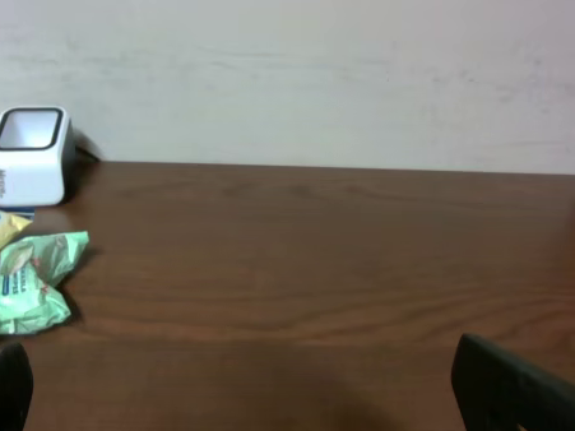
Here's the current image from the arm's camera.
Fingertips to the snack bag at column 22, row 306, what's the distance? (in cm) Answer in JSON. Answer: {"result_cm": 26.0}
